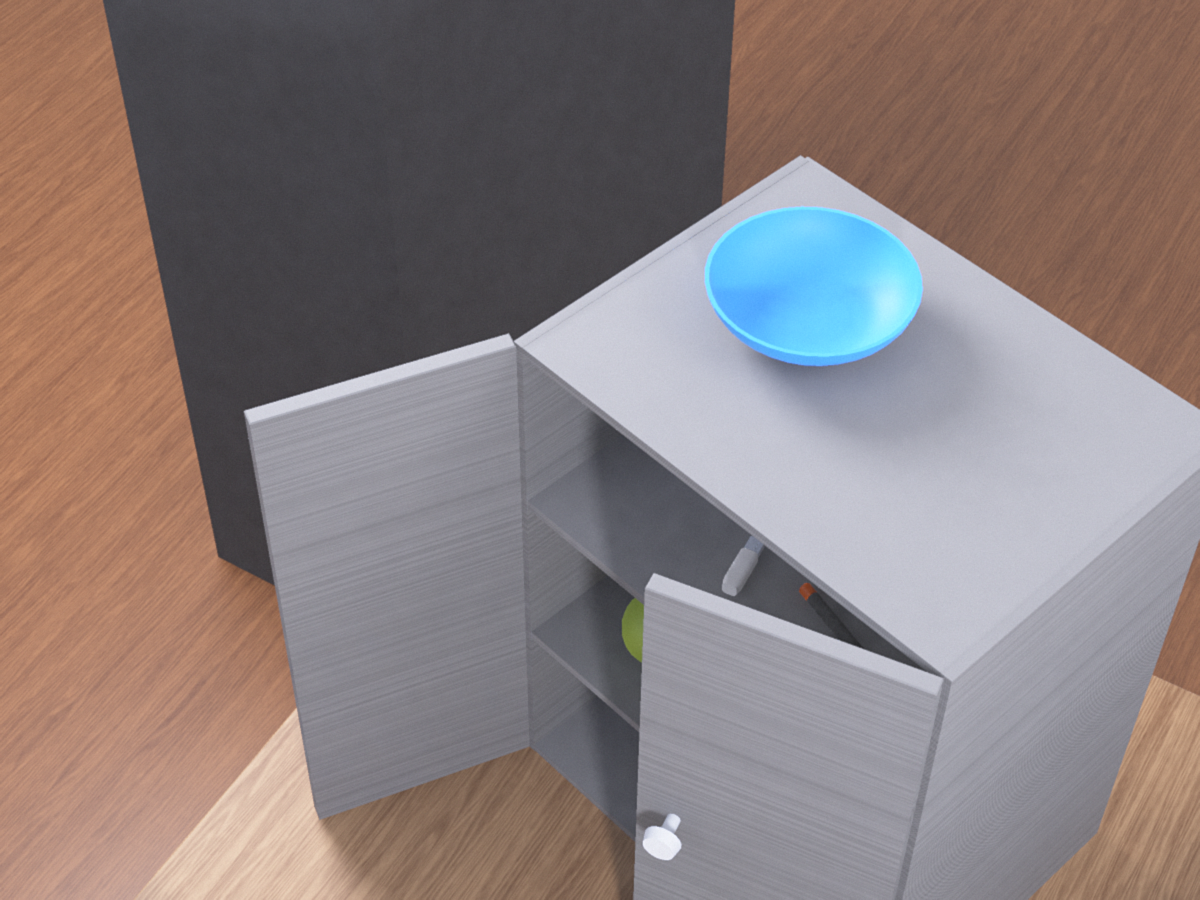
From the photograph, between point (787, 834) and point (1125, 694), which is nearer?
point (787, 834)

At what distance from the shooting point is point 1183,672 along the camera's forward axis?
2.935m

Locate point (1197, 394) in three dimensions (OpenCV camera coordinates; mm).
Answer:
(953, -89, 3300)

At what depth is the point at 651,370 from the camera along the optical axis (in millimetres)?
1429

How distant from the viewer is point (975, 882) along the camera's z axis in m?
1.565

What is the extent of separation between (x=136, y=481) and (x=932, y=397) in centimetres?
198.5

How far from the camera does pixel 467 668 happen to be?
1.694 metres

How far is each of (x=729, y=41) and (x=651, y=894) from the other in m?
1.689

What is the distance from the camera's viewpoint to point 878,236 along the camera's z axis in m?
1.474

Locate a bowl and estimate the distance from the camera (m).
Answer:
[813, 285], 1.481 m

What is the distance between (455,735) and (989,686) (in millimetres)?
584

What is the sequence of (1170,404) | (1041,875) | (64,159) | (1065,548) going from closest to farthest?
(1065,548), (1170,404), (1041,875), (64,159)

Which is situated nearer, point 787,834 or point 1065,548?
point 1065,548

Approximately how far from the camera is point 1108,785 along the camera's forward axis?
66.73 inches

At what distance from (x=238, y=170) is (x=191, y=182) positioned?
0.311 feet

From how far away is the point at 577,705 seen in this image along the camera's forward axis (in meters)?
1.825

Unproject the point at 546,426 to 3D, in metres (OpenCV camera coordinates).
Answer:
(-0.039, -0.017, 1.524)

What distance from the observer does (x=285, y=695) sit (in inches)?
114.13
